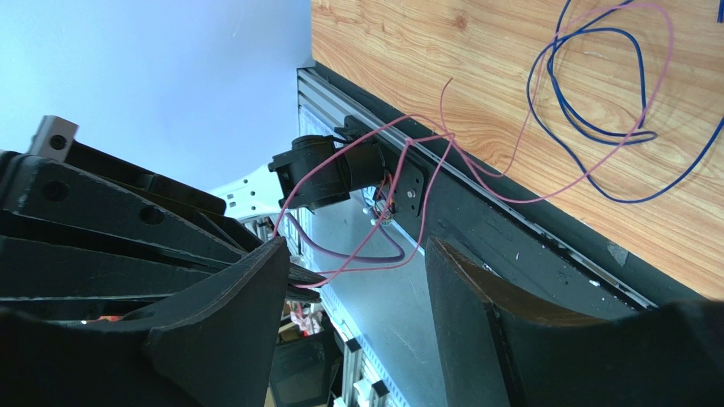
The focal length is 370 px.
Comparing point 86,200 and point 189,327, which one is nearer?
point 189,327

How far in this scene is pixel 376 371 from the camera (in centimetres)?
76.3

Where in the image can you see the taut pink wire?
(442, 161)

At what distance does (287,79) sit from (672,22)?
2.033ft

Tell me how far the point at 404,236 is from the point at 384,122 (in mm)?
164

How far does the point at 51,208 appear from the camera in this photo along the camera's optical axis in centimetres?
13.1

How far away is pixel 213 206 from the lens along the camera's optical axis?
0.21m

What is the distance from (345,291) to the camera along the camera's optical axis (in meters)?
0.80

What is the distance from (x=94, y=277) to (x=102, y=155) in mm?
60

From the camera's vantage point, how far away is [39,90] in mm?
551

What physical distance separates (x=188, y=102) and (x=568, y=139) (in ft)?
2.04

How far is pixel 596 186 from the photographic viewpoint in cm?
26.6

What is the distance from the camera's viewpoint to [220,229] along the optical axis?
0.612ft

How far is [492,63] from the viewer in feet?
1.06

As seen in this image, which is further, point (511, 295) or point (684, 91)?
point (684, 91)

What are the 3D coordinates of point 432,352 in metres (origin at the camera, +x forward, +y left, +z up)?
(0.538, -0.111, -0.223)

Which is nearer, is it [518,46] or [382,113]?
[518,46]

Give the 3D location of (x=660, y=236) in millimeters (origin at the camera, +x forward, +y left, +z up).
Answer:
(241, -203, -23)
